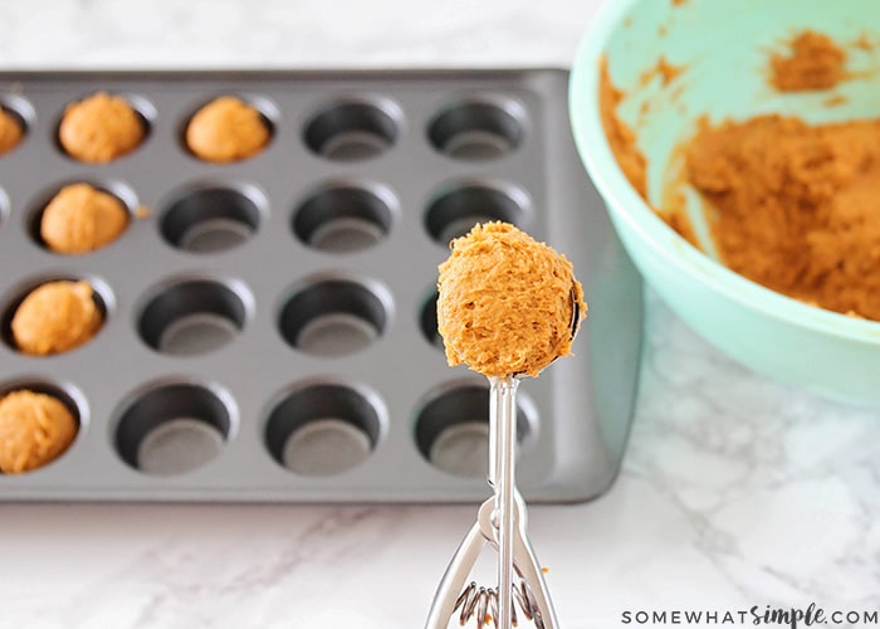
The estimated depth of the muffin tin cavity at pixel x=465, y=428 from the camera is 64 centimetres.
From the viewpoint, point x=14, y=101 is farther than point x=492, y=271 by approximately 29 centimetres.
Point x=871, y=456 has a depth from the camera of 61 centimetres.
